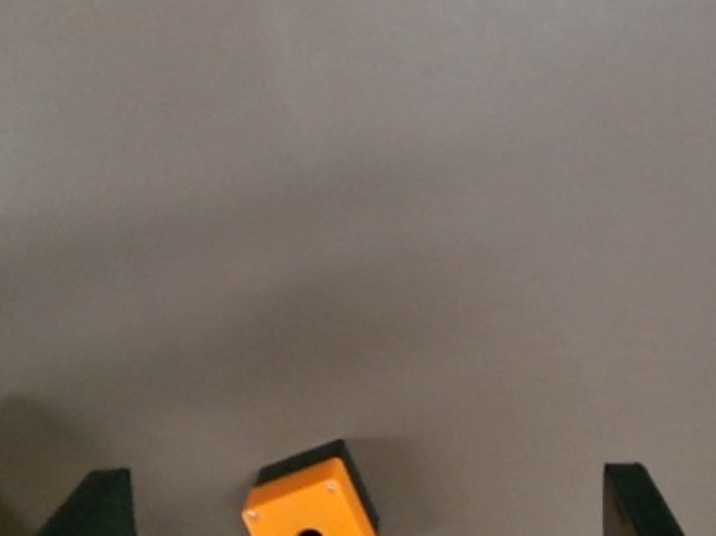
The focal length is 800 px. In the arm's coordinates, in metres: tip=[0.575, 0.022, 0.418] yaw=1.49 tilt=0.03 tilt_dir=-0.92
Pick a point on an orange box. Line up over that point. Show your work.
Orange box: pixel (308, 514)
Spot straight below the gripper: (414, 190)
Offset right in the image: about -0.075 m
Offset up in the image: about -0.220 m
Image right, in the arm's axes = (cos(yaw), sin(yaw)) = (cos(1.49), sin(1.49)) = (0.081, 0.997)
Image up, in the arm's axes = (-sin(yaw), cos(yaw)) = (-0.997, 0.081)
Move = offset right * image right + offset up * image up = -0.075 * (0.081, 0.997) + (-0.220) * (-0.997, 0.081) = (0.213, -0.093) m
Goal = tip + move = (0.575, 0.022) + (0.213, -0.093) = (0.788, -0.071) m
Length of the move = sqrt(0.213^2 + (-0.093)^2) = 0.232 m
Lined up before the move (within 0.02 m)? 0.232 >= 0.02, so no
